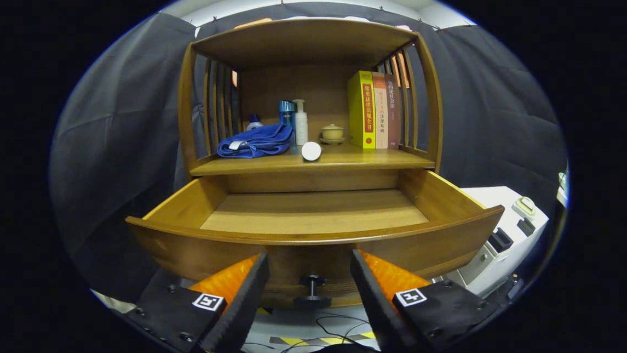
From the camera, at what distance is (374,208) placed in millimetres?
386

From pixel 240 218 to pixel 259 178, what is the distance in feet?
0.47

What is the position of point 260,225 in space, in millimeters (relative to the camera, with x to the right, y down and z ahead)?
(-105, 111, 337)

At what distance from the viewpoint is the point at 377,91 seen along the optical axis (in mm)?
437

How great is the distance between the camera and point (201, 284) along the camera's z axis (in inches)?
2.97

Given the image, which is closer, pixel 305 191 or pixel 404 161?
pixel 404 161

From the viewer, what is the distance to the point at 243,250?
0.14 metres

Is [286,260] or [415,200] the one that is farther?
[415,200]

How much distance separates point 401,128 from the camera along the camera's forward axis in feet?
1.55

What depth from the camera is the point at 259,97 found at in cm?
59.1

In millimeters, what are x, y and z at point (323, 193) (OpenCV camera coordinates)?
(28, 51, 474)

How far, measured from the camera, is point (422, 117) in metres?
0.79

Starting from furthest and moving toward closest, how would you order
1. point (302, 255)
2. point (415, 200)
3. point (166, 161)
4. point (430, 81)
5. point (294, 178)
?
point (166, 161), point (294, 178), point (415, 200), point (430, 81), point (302, 255)

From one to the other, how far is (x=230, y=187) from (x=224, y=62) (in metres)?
0.48

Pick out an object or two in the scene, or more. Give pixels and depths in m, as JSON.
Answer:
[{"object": "small lidded cup", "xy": [331, 133], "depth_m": 0.559}, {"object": "white cylinder", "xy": [311, 151], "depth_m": 0.327}, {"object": "white pump bottle", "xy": [300, 123], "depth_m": 0.580}, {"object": "wooden drawer", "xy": [314, 214], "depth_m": 0.374}, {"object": "folded blue cloth", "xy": [256, 141], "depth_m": 0.410}, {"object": "countertop", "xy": [368, 159], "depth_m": 0.350}]

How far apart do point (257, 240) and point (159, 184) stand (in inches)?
31.31

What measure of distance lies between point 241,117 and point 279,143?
0.31 meters

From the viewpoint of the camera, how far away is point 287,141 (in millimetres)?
464
